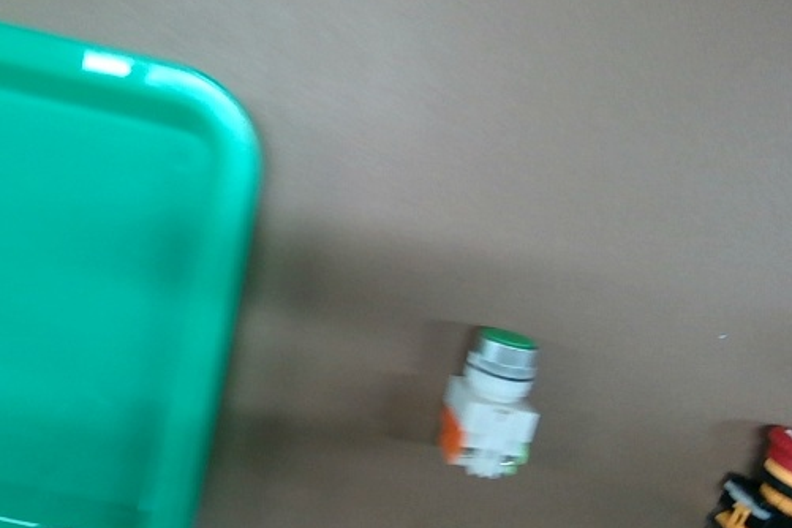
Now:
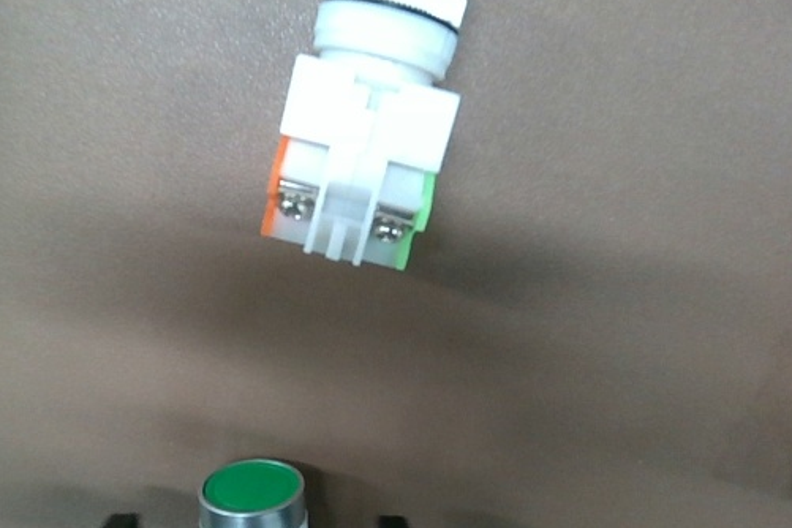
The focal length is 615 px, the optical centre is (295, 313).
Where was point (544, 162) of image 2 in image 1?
[565, 402]
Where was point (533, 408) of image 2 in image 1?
[565, 513]
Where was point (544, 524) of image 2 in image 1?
out of view
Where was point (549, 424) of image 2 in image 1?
[573, 520]
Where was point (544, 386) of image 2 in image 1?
[570, 502]
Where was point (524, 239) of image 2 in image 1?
[557, 436]
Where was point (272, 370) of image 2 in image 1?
[434, 501]
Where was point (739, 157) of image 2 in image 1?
[655, 396]
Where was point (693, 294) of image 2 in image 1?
[639, 456]
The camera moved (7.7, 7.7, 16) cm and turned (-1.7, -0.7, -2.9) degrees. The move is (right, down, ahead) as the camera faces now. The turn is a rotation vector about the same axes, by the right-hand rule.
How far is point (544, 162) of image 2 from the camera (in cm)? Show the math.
Same point in image 1: (565, 402)
Lens distortion: small
With the camera's turn undone = (565, 402) rotated by (1.7, 0.7, 2.9) degrees = (568, 398)
Shift in y = 398 - 162 = 236 px
Pixels from centre = 398 - 313 = 85 px
Depth = (focal length · move down - pixels from centre · move ahead) / shift = (615 · 7.7 - 85 · 16) / 236 = (4735.5 - 1360) / 236 = 3375.5 / 236 = 14.3 cm
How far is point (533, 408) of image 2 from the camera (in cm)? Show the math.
Same point in image 1: (565, 513)
Lens distortion: small
With the camera's turn undone = (565, 513) rotated by (1.7, 0.7, 2.9) degrees = (561, 507)
Shift in y = 507 - 408 = 99 px
Pixels from centre = 507 - 313 = 194 px
Depth = (focal length · move down - pixels from centre · move ahead) / shift = (615 · 7.7 - 194 · 16) / 99 = (4735.5 - 3104) / 99 = 1631.5 / 99 = 16.5 cm
